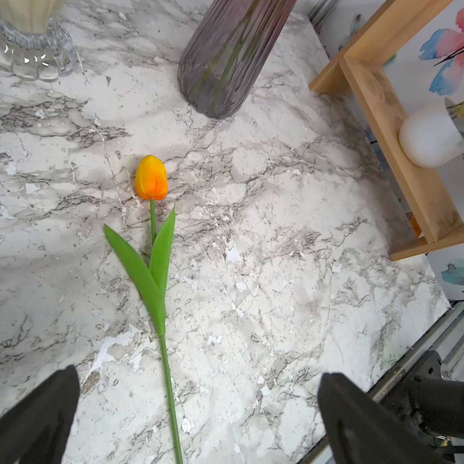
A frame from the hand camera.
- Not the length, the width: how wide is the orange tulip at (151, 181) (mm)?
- About 31 mm, judging by the image.
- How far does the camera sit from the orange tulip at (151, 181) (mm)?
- The orange tulip at (151, 181) sits about 261 mm away.
